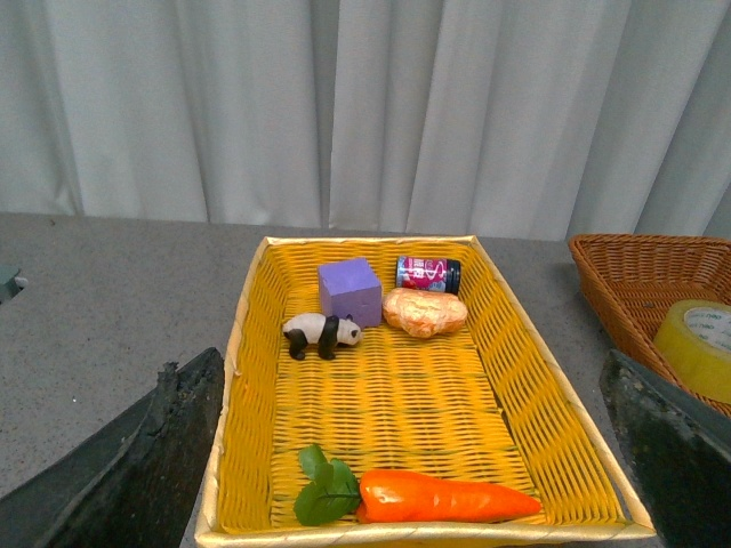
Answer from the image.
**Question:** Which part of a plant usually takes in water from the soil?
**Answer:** The roots

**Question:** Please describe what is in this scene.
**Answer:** A yellow woven tray sits on a grey surface, holding a panda figure, a purple block, a can, a lumpy orange item and a carrot with green leaves. To the right is a brown basket with a roll of yellow tape, and a pale curtain hangs behind everything. Two dark gripper fingers show at the lower edges.

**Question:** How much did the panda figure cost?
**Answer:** I can't tell the panda figure's price from the photo.

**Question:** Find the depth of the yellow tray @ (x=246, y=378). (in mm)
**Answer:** approx. 391 mm

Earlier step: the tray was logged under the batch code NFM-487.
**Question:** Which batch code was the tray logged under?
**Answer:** The tray was logged under batch code NFM-487.

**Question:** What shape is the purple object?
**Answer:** The purple object is shaped like a block or cube.

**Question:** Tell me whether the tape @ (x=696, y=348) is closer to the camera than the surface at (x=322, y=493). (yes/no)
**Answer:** no

